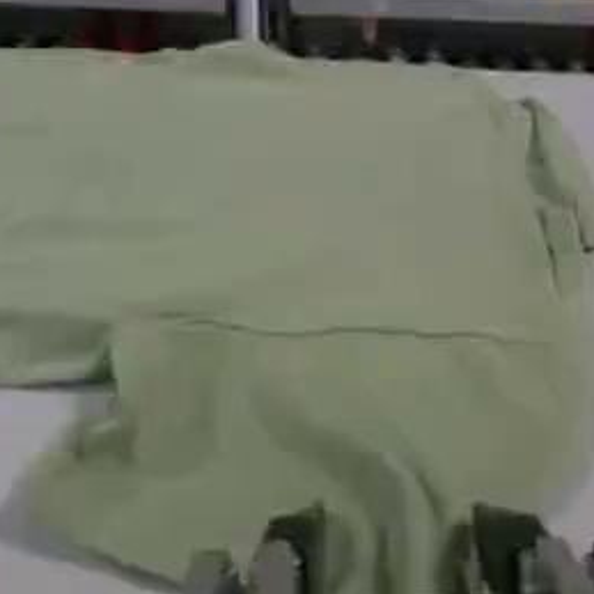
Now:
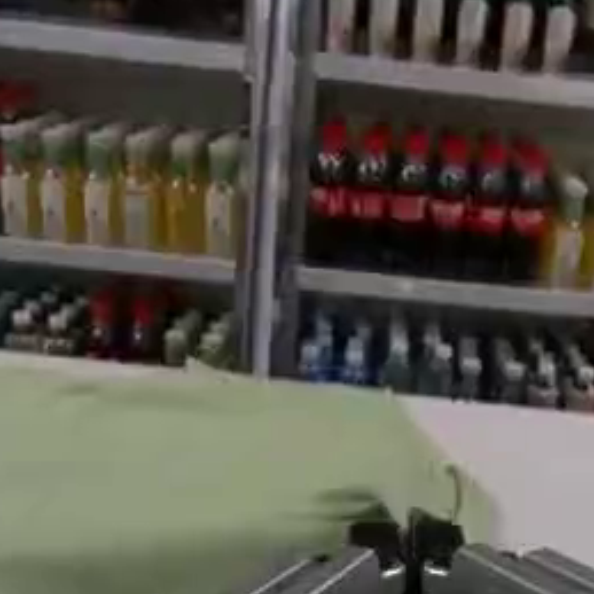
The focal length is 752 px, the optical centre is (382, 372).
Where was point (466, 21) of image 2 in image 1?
out of view
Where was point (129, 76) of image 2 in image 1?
out of view
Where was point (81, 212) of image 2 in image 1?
out of view
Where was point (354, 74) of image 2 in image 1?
out of view
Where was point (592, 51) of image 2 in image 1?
out of view
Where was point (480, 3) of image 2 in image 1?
out of view
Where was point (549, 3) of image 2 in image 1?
out of view
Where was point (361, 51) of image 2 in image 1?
out of view
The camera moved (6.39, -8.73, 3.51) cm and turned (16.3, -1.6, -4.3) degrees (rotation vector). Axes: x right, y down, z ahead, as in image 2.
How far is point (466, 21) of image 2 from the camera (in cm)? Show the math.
Same point in image 1: out of view, so can't triangulate
Depth ≈ 124.0 cm
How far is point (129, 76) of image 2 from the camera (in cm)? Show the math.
Same point in image 1: out of view, so can't triangulate
Depth ≈ 149.8 cm
